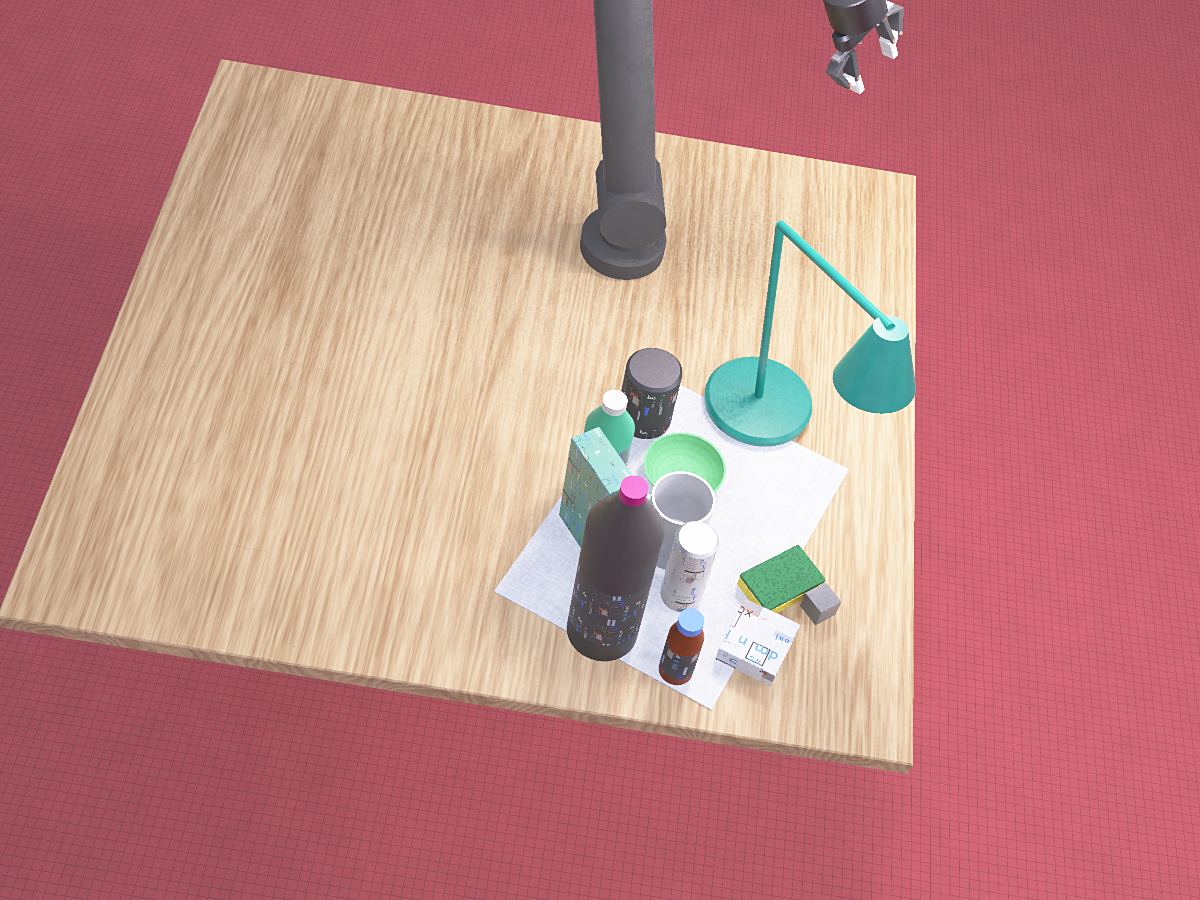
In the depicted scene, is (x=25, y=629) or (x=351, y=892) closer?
(x=25, y=629)

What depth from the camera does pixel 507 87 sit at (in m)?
3.390

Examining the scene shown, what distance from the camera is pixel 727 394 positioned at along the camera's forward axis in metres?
2.146

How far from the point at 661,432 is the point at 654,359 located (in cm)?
11.0

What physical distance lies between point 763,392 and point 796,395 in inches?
1.80

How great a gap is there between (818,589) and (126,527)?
0.858 meters

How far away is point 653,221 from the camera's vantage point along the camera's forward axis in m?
2.189

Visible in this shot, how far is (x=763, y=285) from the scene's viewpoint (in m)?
2.297

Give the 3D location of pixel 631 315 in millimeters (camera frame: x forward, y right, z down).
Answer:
(2236, 45, -190)

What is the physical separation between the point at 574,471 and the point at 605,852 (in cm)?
77.4

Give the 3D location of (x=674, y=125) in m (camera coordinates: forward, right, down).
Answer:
(3.378, 0.159, -0.693)

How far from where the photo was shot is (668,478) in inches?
76.92

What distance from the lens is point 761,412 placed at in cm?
213.5

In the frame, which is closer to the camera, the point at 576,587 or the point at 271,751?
the point at 576,587

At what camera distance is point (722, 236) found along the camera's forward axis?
2345 mm

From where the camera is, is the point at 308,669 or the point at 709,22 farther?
the point at 709,22

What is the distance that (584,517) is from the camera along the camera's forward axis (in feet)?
6.386

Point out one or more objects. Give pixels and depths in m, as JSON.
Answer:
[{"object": "box", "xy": [757, 642], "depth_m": 1.914}, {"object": "bowl", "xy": [685, 458], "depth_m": 2.092}]
